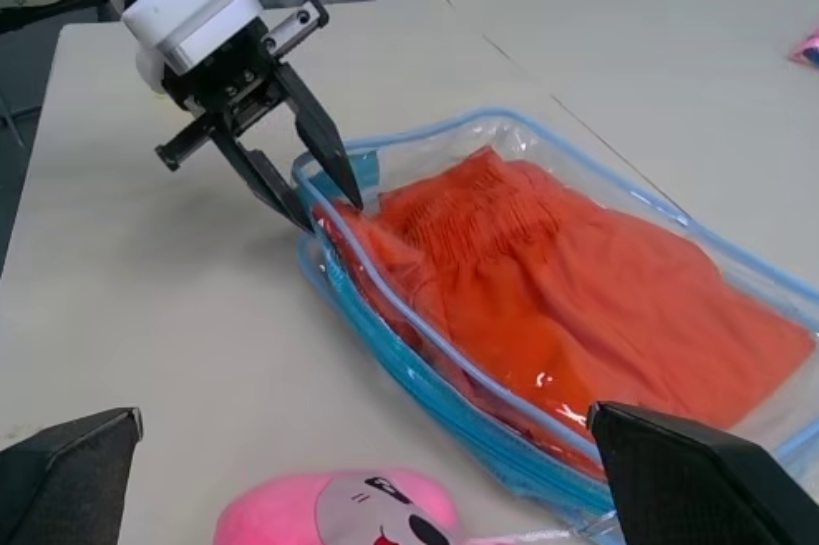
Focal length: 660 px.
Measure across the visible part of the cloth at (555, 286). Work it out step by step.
Physical span ≈ 19.4 cm
Edge pixels: (405, 186), (747, 414)
Apparent span = sqrt((747 - 405)^2 + (414 - 186)^2) = 411 px
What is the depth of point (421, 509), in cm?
19.4
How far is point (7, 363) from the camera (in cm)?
29.1
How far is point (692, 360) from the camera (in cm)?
27.6
